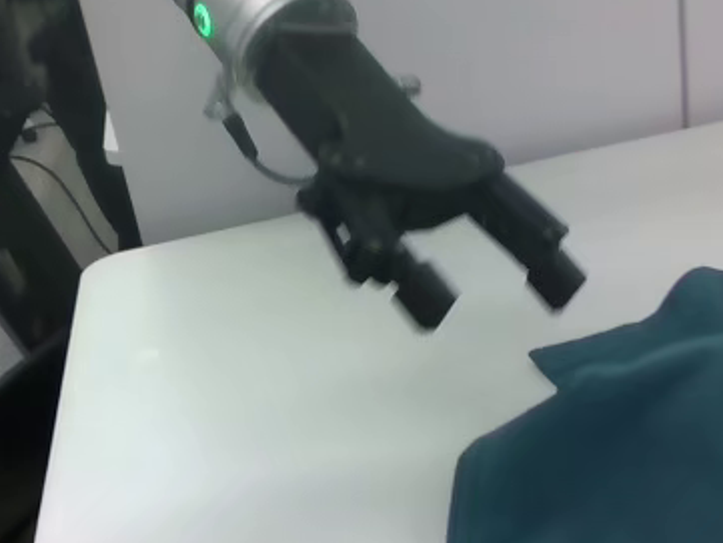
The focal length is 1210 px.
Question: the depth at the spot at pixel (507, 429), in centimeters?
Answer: It's about 53.7 centimeters away.

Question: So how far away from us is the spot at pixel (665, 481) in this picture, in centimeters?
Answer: It's roughly 50.3 centimeters from the lens.

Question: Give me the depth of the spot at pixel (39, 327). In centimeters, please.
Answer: Maybe 184.8 centimeters.

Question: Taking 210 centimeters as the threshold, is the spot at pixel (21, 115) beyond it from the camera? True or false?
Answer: False.

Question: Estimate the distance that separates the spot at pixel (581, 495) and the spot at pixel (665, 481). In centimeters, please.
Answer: Roughly 3.4 centimeters in a straight line.

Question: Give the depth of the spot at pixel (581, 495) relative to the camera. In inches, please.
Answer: Roughly 19.7 inches from the viewpoint.

